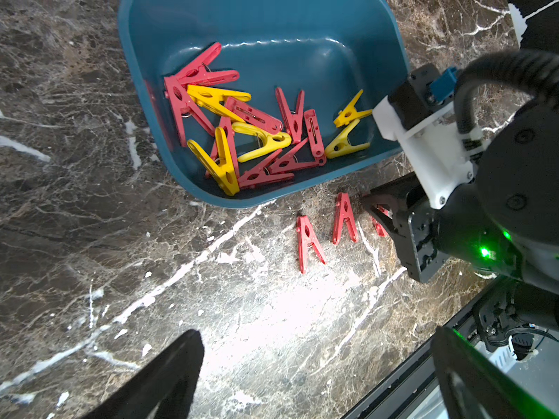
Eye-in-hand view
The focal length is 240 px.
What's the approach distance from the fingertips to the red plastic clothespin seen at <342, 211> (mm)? 172 millimetres
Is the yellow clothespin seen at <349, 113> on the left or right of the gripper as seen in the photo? Right
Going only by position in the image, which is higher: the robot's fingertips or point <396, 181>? Point <396, 181>
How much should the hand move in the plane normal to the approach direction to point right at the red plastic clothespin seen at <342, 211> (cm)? 3.2 centimetres right / 3.9 centimetres down
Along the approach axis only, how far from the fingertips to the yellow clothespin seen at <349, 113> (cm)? 23.0 centimetres
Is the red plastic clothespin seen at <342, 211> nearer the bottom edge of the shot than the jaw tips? No
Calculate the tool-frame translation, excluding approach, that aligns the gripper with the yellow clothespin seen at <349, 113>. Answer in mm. 41 millimetres right / 52 millimetres up
